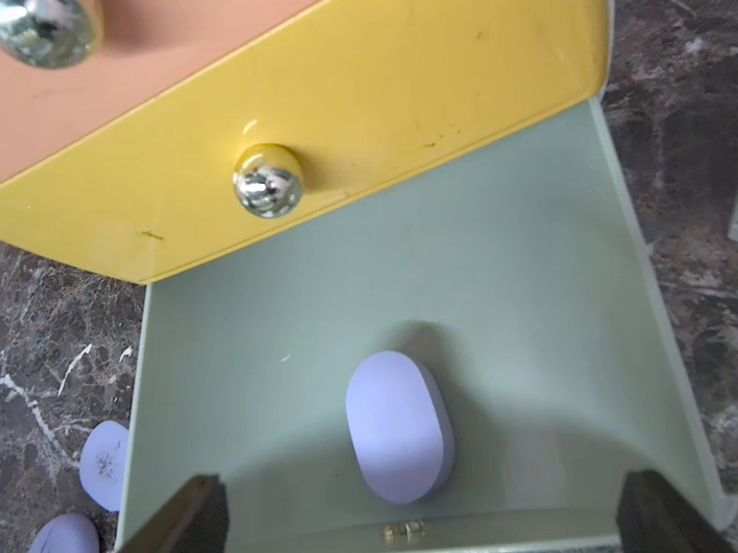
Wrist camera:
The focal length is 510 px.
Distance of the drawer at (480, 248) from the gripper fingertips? about 163 millimetres
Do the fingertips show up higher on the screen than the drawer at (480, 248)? no
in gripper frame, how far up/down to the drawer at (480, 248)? 37 millimetres down
